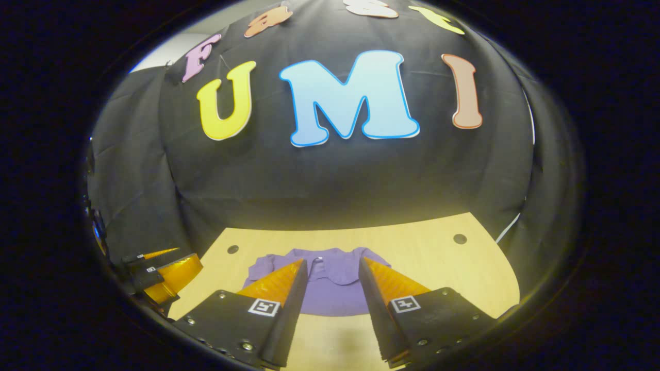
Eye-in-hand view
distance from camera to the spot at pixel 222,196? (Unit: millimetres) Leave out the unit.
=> 581
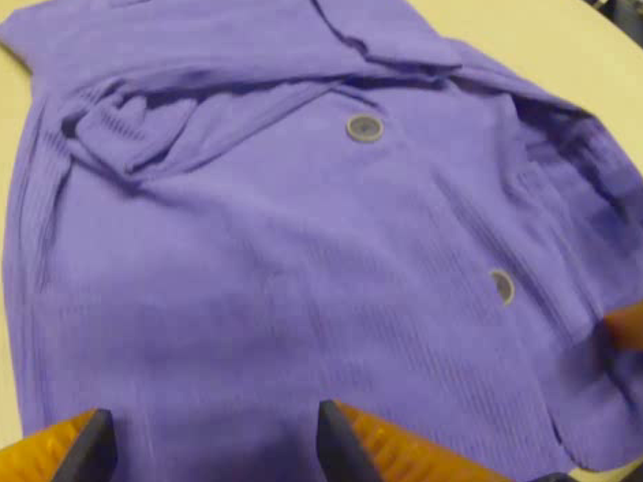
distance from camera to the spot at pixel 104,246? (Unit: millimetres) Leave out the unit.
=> 201
